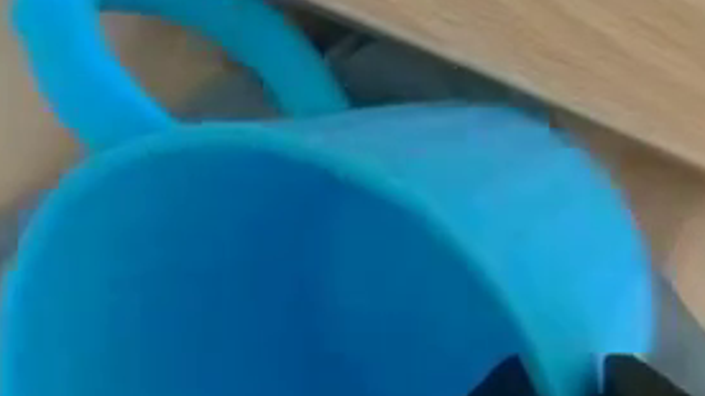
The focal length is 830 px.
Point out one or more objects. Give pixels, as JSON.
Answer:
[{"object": "light blue mug", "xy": [295, 333]}]

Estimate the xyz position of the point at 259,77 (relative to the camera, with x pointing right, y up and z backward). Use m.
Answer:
(-0.019, 0.026, -0.188)

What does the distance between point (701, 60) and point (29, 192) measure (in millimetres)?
143

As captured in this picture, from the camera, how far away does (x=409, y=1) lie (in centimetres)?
15.2

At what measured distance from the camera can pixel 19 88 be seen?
18.3 cm

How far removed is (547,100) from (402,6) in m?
0.03

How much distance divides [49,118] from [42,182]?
0.044ft

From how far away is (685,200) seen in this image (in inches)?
8.69

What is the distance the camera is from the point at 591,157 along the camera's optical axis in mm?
211

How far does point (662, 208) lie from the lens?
0.719ft

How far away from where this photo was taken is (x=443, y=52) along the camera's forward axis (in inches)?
6.08

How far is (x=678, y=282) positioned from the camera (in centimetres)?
22.3

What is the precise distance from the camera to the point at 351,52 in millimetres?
191

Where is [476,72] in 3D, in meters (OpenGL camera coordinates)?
(0.024, 0.024, -0.159)
